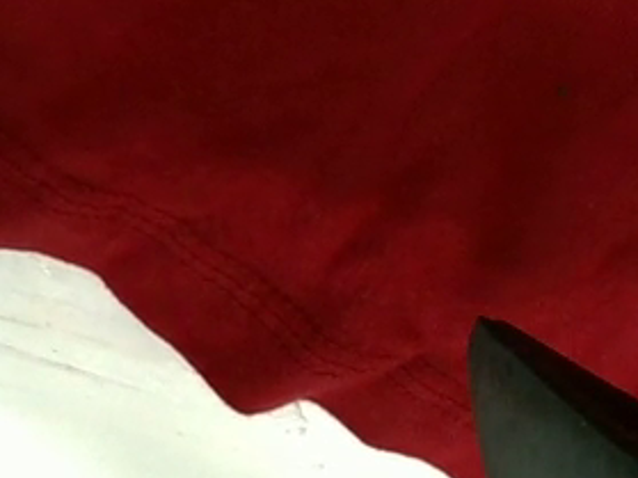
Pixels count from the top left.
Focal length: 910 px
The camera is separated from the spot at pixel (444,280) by 6.3 in.
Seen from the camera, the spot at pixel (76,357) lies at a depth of 8.5 in.
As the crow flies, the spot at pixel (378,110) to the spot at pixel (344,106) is 0.2 in.
